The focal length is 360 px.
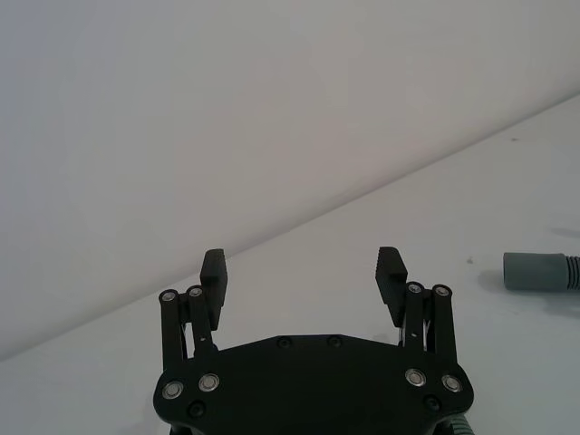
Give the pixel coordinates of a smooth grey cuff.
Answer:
(535, 270)

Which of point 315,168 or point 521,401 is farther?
point 315,168

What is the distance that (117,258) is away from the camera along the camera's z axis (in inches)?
14.04

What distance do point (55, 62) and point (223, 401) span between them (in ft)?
0.939

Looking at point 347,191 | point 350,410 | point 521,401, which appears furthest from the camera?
point 347,191

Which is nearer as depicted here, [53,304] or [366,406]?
[366,406]

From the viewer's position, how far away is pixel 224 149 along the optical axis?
1.138 ft

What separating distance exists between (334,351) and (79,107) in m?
0.285

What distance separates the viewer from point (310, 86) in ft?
1.189

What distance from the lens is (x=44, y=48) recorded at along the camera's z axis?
260 mm

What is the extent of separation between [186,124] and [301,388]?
27.7 cm

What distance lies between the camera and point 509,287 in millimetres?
265

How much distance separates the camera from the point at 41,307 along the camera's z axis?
345 millimetres

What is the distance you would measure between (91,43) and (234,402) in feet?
0.942

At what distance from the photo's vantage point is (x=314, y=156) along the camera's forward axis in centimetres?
39.9

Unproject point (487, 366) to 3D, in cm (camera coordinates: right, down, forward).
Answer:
(12.0, 9.0, 21.5)

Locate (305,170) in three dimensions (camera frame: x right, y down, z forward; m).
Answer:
(0.019, -0.054, 0.400)

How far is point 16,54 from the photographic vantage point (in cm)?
25.5
